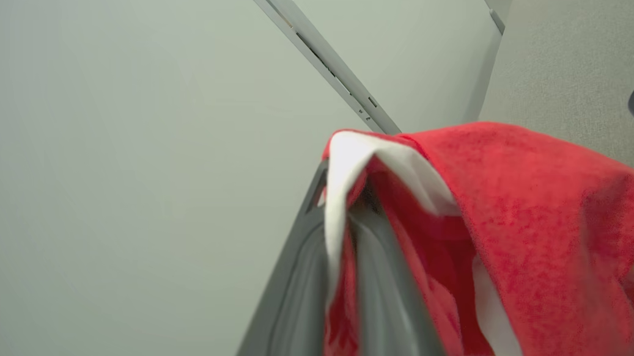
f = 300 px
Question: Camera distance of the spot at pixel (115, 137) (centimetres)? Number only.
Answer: 45.4

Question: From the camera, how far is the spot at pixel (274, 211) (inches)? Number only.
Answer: 23.5

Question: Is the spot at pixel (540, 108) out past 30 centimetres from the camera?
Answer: yep

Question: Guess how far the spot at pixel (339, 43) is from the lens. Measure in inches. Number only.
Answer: 29.2

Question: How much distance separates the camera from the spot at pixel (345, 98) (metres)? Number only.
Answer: 0.735

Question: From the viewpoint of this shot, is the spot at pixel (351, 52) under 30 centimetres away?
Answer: nope

